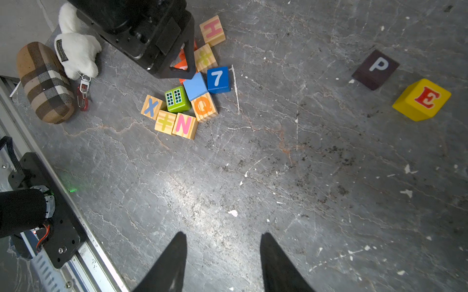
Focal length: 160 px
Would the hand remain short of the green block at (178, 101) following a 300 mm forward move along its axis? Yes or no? No.
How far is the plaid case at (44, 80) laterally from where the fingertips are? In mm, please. Left by 307 mm.
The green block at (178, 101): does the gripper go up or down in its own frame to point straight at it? Up.
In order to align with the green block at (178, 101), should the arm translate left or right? Left.
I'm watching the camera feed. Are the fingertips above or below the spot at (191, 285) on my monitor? Above.
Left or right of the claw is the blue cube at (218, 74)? Left.
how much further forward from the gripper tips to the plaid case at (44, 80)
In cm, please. ~22.7 cm.
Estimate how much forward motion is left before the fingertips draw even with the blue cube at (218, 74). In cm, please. ~18.0 cm.
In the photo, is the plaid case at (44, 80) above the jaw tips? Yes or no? Yes.
